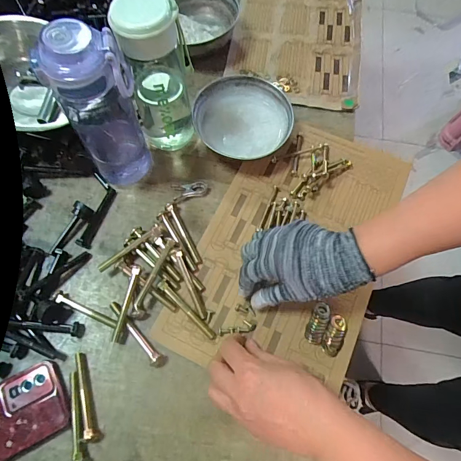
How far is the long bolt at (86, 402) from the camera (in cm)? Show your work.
Edges: (83, 353), (92, 442)
True size ≈ 10.2 cm
Size in pixels = √((92 - 83)² + (442 - 353)²) = 89 px
Focal length ≈ 350 px
Depth = focal length × true size / size in pixels = 350 × 10.2 / 89 = 40.1 cm
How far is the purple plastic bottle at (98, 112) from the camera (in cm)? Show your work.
Edges: (52, 21), (149, 171)
True size ≈ 21.8 cm
Size in pixels = √((149 - 52)² + (171 - 21)²) = 179 px
Depth = focal length × true size / size in pixels = 350 × 21.8 / 179 = 42.6 cm
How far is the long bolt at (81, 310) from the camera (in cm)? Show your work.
Edges: (55, 295), (115, 323)
True size ≈ 8.4 cm
Size in pixels = √((115 - 55)² + (323 - 295)²) = 66 px
Depth = focal length × true size / size in pixels = 350 × 8.4 / 66 = 44.5 cm
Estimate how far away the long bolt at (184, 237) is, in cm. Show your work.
Edges: (169, 203), (199, 264)
True size ≈ 9.3 cm
Size in pixels = √((199 - 169)² + (264 - 203)²) = 68 px
Depth = focal length × true size / size in pixels = 350 × 9.3 / 68 = 47.9 cm
